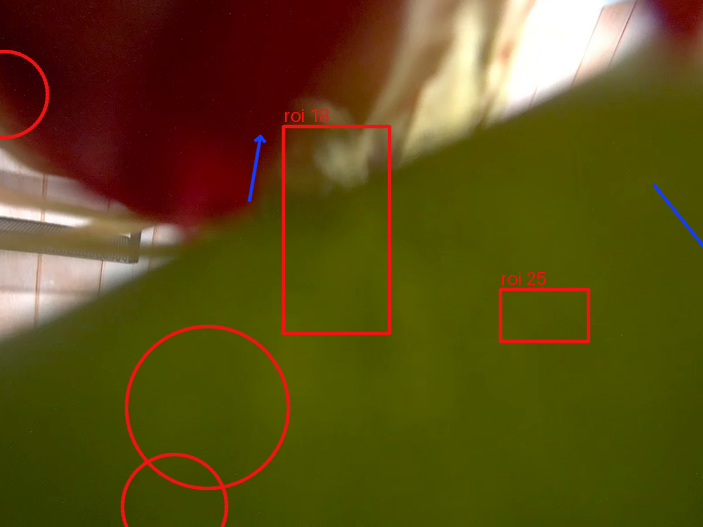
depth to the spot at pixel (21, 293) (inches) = 16
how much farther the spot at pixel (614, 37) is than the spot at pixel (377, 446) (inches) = 23
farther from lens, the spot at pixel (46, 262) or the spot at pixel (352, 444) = spot at pixel (46, 262)
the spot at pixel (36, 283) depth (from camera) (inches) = 16
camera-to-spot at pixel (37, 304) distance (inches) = 16
